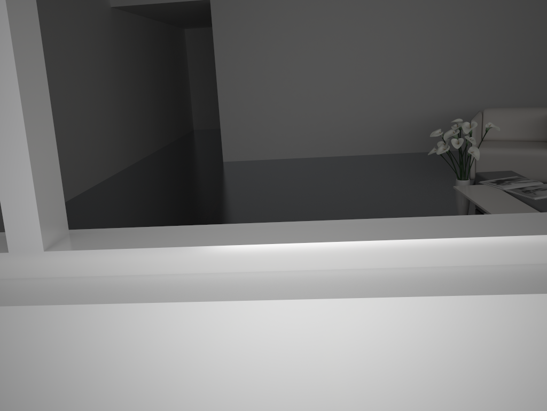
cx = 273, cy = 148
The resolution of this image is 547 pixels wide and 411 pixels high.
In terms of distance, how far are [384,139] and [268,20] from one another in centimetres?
230

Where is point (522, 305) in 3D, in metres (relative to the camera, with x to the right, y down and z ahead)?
(0.68, 0.43, 1.29)

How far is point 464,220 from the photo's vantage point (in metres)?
1.04

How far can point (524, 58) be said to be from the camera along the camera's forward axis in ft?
20.6

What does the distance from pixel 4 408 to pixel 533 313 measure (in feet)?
5.26

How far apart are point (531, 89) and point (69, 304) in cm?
676

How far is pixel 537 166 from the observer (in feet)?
14.5

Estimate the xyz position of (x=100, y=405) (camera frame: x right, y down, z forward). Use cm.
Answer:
(-53, 78, 144)

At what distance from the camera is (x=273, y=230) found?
1057 mm

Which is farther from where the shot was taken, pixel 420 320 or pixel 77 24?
pixel 77 24

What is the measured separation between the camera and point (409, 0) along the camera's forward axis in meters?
6.25

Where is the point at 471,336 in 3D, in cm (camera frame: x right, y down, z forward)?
(55, 52, 131)

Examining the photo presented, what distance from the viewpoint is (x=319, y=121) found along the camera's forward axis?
21.7 ft

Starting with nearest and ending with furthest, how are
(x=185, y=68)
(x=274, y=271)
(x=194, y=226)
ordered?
1. (x=274, y=271)
2. (x=194, y=226)
3. (x=185, y=68)

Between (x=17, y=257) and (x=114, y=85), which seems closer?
(x=17, y=257)

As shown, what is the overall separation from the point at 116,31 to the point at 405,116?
424 cm

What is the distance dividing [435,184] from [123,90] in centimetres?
451

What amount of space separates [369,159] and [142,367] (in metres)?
5.21

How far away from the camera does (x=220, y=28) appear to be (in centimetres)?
649

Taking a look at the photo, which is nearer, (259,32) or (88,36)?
(88,36)

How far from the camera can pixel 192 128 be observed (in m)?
10.7

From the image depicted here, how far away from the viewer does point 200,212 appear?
4423mm

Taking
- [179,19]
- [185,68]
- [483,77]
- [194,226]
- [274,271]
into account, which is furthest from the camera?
[185,68]
